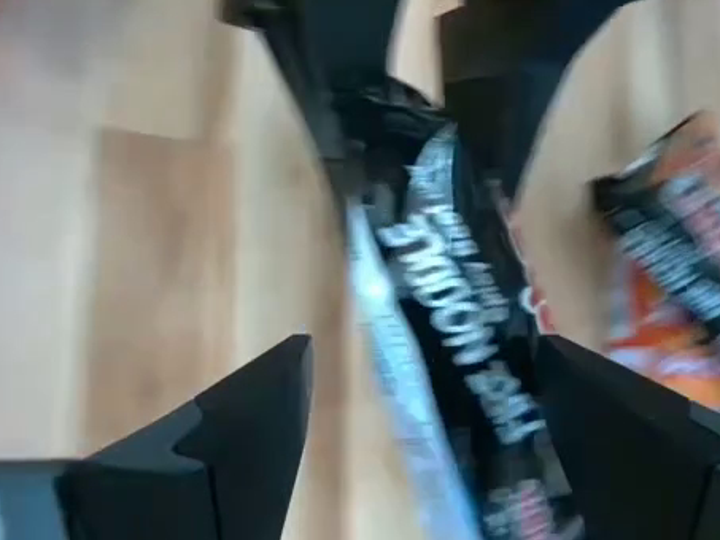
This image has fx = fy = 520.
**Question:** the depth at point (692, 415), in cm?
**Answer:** Its depth is about 6.9 centimeters.

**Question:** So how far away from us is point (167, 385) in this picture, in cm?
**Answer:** Looks like 16.6 centimeters.

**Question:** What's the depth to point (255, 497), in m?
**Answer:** 0.072 meters or so.

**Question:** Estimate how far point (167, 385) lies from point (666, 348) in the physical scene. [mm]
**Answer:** It's about 213 millimeters.

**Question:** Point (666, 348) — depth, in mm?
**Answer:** I'd say 230 millimeters.

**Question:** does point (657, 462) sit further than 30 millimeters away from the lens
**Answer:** Yes

